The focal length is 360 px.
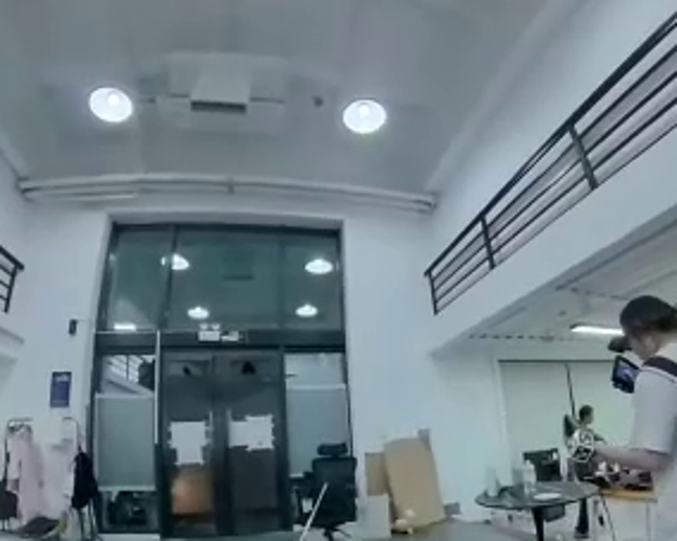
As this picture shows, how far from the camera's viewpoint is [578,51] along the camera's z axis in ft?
9.16

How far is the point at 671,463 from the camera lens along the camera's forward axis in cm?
65.4

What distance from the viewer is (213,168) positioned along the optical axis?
17.007ft

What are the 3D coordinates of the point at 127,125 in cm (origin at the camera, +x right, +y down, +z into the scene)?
(-265.1, -190.4, 439.6)

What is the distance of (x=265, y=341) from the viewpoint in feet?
15.32

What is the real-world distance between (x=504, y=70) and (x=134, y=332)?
5.37 meters

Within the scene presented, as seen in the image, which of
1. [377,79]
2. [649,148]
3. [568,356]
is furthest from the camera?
[568,356]

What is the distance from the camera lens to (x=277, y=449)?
13.399ft

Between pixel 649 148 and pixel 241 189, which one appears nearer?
pixel 649 148

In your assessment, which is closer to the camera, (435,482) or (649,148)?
(649,148)

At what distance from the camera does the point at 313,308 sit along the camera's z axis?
195.72 inches

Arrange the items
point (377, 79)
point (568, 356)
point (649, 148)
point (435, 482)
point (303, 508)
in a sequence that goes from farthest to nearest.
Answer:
1. point (568, 356)
2. point (377, 79)
3. point (435, 482)
4. point (303, 508)
5. point (649, 148)

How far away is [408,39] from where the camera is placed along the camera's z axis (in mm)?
3759

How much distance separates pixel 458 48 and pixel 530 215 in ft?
6.70

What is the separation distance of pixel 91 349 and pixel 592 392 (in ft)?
23.66

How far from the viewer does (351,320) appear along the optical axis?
4734 mm

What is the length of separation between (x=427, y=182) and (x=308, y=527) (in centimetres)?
487.7

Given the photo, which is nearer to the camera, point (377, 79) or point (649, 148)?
point (649, 148)

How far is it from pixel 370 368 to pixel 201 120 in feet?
12.40

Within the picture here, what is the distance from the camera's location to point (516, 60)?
3.46 m

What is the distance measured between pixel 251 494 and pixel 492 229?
423.8cm

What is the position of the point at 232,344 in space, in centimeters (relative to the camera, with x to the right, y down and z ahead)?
(-139.7, 91.9, 462.6)

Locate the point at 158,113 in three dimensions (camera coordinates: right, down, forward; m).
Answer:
(-2.209, -1.982, 4.349)
